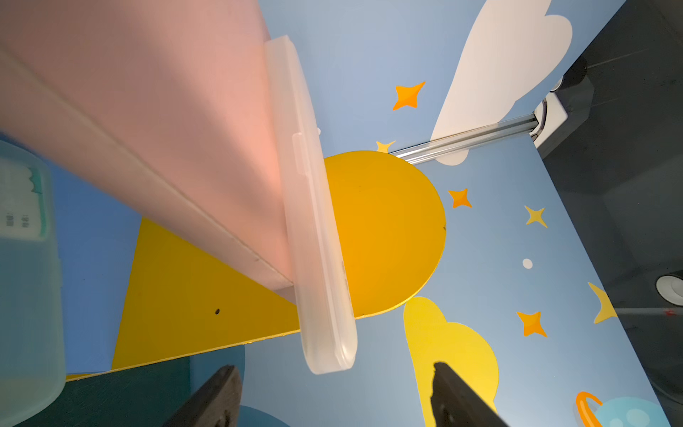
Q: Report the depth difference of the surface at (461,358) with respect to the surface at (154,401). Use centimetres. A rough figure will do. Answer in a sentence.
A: Subtracting the depth of the surface at (154,401) from that of the surface at (461,358) gives 8 cm.
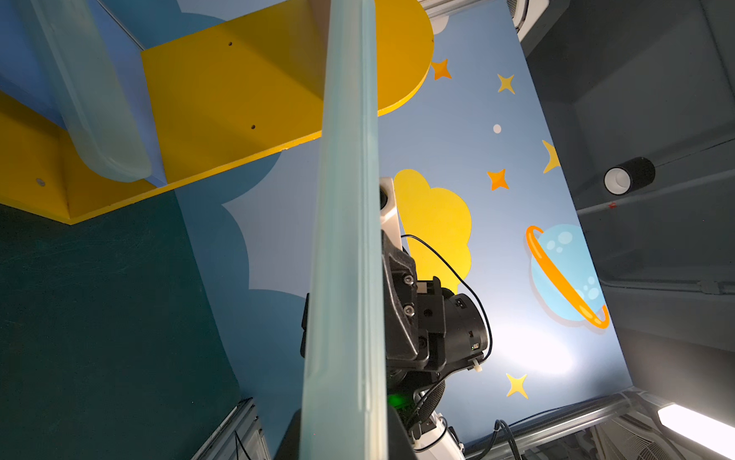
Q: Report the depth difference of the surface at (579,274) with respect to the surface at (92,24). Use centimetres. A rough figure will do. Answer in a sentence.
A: Subtracting the depth of the surface at (92,24) from that of the surface at (579,274) gives 48 cm.
